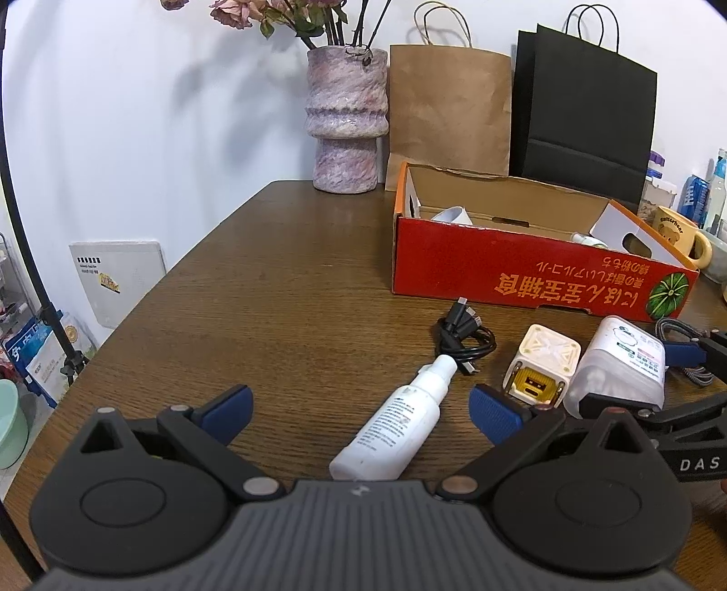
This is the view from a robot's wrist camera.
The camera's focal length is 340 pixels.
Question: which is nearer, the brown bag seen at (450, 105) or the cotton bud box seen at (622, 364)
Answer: the cotton bud box

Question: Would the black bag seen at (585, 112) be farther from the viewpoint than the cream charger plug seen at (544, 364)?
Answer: yes

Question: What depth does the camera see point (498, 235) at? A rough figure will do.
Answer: 241mm

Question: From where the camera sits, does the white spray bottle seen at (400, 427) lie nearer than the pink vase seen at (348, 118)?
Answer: yes

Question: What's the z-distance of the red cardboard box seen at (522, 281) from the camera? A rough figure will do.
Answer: 262mm

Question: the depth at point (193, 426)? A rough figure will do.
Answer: 80mm

